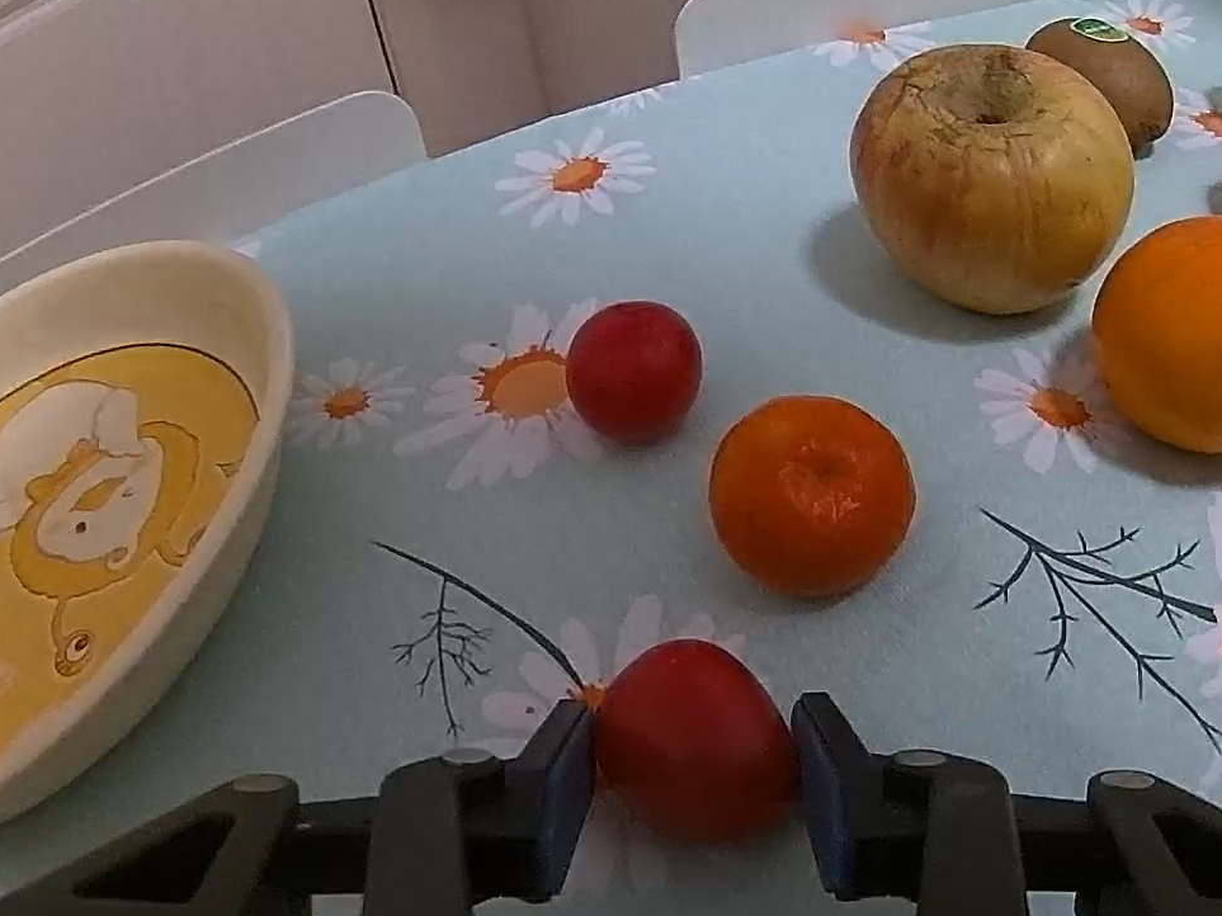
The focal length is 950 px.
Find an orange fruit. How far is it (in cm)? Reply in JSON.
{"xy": [810, 480], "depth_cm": 17.0}
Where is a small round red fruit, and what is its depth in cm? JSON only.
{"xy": [633, 359], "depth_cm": 20.6}
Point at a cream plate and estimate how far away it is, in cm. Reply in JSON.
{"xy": [13, 548], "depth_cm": 21.1}
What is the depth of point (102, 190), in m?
0.97
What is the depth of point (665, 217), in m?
0.28
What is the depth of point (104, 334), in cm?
25.7
